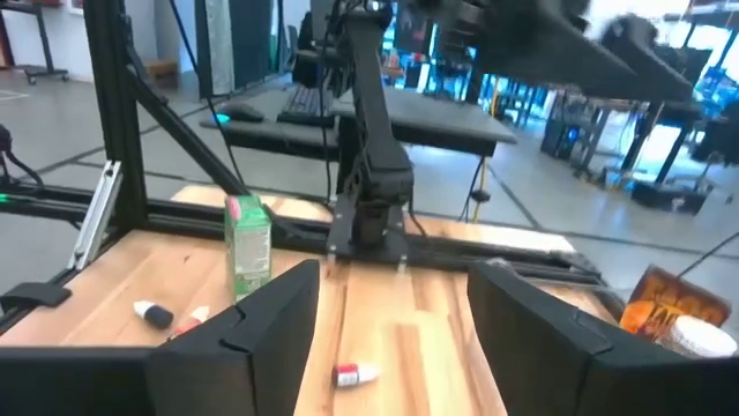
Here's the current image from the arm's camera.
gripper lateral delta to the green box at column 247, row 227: left 13.6 centimetres
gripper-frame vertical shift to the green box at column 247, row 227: down 9.9 centimetres
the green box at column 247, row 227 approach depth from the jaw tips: 26.5 centimetres
